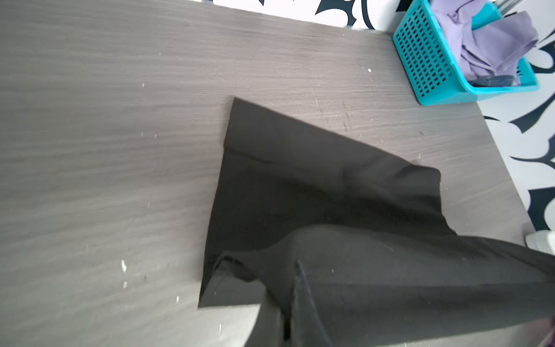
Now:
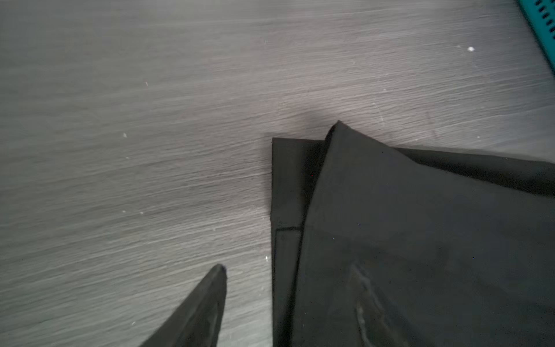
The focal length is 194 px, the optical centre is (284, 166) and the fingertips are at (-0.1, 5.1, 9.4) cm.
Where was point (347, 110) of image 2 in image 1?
[295, 92]
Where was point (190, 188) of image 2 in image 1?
[191, 124]
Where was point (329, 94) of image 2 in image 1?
[284, 81]
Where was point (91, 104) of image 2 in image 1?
[118, 60]
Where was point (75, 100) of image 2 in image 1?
[105, 56]
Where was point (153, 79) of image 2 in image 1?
[165, 52]
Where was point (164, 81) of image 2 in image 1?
[172, 55]
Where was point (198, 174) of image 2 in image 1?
[196, 116]
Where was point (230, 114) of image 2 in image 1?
[219, 83]
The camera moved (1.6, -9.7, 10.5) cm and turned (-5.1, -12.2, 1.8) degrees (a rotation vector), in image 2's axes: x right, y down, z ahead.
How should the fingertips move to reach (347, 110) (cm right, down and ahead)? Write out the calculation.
Same point in image 1: (295, 92)
Lens distortion: small, but non-square pixels can throw off triangulation
Estimated depth ≈ 22.5 cm
Right of the camera ≈ 7.2 cm
Down from the camera ≈ -6.1 cm
From the fingertips = (right, down, depth) − fingertips = (7.2, -6.1, 22.5) − (-0.1, 5.1, 9.4) = (7.3, -11.2, 13.1) cm
Would closing now pinch that exact spot? no
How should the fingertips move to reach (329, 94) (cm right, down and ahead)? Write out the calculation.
Same point in image 1: (284, 81)
Lens distortion: small, but non-square pixels can throw off triangulation
Estimated depth ≈ 22.6 cm
Right of the camera ≈ 5.2 cm
Down from the camera ≈ -7.8 cm
From the fingertips = (right, down, depth) − fingertips = (5.2, -7.8, 22.6) − (-0.1, 5.1, 9.4) = (5.3, -12.9, 13.2) cm
Would closing now pinch that exact spot? no
